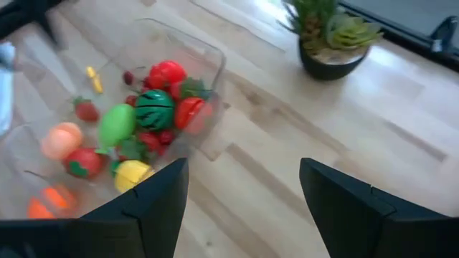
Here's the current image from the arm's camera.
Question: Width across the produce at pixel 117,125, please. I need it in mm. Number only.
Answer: 53

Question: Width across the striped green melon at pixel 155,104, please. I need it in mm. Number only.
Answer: 55

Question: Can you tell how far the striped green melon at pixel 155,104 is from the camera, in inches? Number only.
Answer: 13.0

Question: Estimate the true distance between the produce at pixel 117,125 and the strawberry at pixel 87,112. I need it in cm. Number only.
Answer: 9.2

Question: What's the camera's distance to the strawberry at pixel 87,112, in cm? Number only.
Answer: 38.4

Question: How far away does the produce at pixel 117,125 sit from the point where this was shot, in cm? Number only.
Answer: 33.5

